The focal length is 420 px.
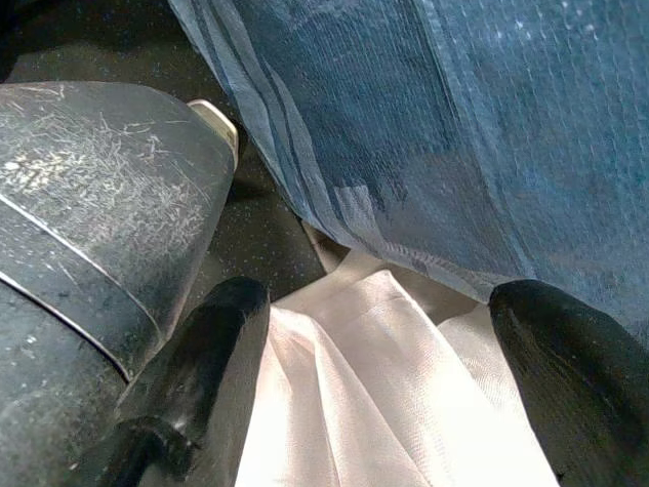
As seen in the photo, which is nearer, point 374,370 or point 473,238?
point 473,238

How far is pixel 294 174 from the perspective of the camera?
0.30 metres

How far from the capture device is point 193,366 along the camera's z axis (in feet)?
0.21

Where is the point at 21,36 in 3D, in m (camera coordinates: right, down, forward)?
(-0.345, -0.236, 0.468)

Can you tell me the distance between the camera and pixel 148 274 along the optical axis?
0.281 feet

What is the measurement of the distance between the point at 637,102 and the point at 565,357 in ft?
0.18

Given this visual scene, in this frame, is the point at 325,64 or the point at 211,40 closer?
the point at 325,64

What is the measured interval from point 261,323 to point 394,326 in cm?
20.1

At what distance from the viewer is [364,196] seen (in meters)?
0.20

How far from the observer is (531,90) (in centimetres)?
9.5

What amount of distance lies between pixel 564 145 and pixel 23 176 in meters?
0.11

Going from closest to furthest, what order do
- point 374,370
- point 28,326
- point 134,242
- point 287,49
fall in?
point 28,326
point 134,242
point 287,49
point 374,370

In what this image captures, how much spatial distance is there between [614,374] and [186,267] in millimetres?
92

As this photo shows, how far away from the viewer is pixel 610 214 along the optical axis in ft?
0.34

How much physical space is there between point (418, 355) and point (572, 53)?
0.20 metres

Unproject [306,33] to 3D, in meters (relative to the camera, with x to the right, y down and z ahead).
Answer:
(-0.007, -0.079, 0.153)

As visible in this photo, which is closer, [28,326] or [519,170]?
[28,326]

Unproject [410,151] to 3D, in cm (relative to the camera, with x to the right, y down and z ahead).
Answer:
(3.0, -3.2, 14.4)

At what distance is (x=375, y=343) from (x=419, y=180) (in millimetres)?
150

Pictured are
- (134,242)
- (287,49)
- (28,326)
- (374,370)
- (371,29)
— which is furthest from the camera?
(374,370)

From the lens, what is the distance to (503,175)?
117mm

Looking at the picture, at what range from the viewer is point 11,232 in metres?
0.06

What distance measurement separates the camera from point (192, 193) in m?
0.12
